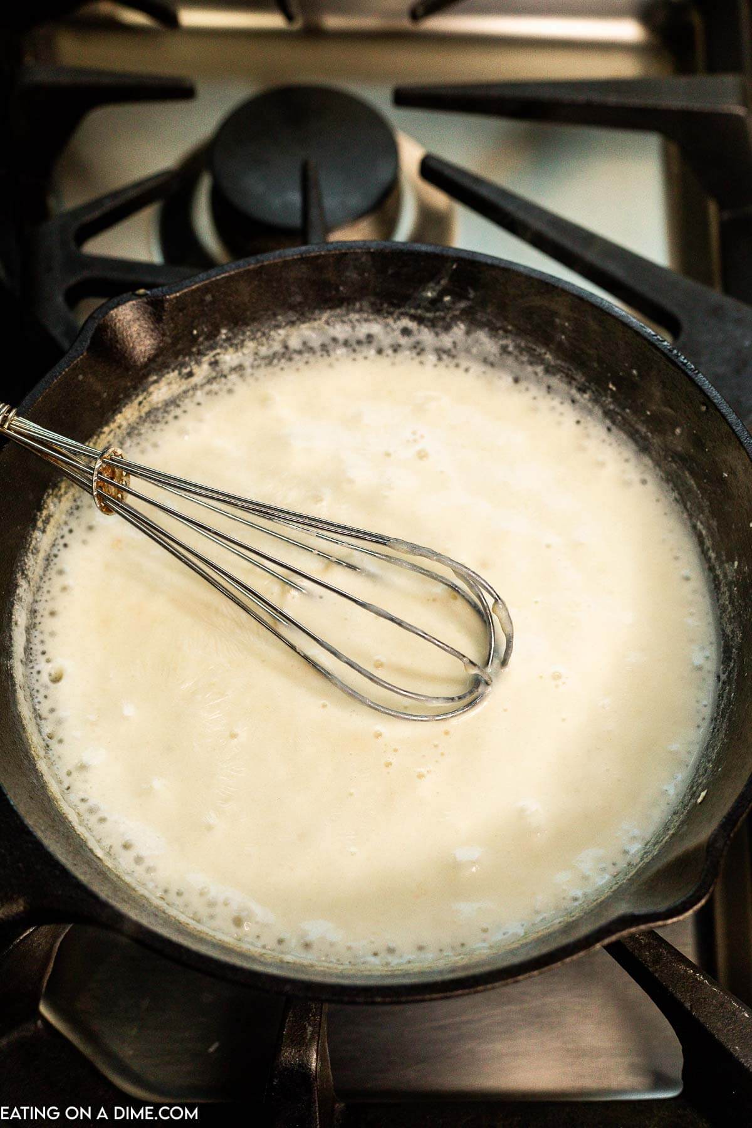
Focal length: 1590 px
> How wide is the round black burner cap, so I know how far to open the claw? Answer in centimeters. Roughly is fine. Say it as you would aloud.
seven centimetres
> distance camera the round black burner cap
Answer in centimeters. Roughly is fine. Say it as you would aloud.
sixty-three centimetres
